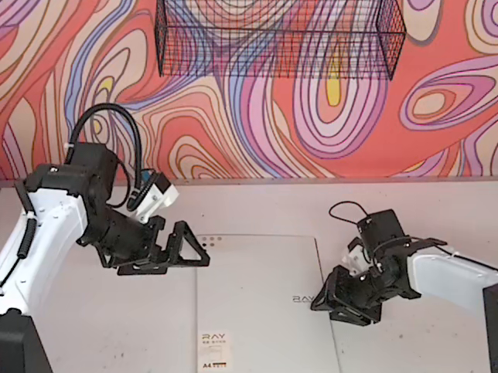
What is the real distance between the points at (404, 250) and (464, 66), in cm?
49.2
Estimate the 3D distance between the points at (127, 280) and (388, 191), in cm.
59.4
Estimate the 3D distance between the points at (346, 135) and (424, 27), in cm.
26.7
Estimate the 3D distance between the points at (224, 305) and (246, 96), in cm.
41.9
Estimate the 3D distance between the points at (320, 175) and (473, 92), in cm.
35.2
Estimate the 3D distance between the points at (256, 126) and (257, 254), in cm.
27.6
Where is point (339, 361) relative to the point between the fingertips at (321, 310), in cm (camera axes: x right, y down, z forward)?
2.1, 7.8, -6.0
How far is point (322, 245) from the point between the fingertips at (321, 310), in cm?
16.2
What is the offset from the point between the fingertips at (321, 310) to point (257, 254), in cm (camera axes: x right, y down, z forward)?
-11.1, -9.9, 8.6
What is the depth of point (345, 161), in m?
1.243
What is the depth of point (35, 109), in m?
1.131
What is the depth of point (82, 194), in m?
0.647
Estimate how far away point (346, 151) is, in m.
1.228
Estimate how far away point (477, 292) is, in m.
0.637
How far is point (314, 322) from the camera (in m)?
1.012
